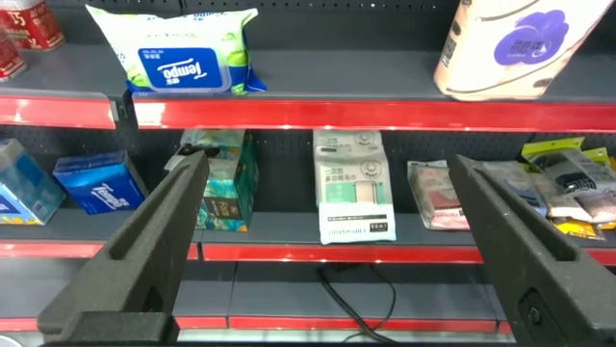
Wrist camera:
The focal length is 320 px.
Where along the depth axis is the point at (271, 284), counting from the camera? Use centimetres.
102.6
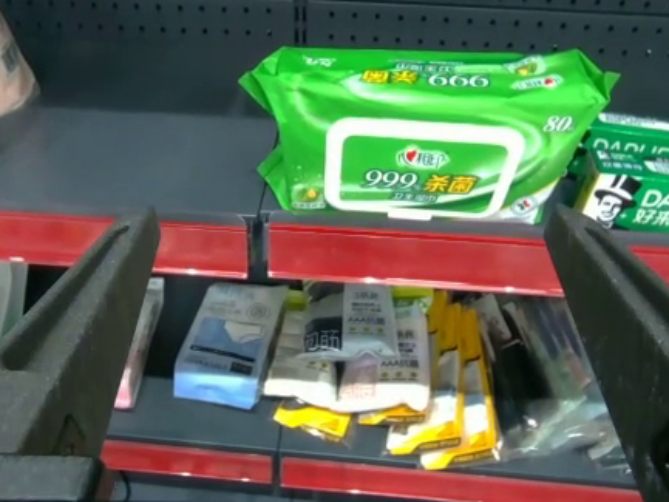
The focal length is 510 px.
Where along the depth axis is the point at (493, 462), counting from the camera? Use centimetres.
66.4
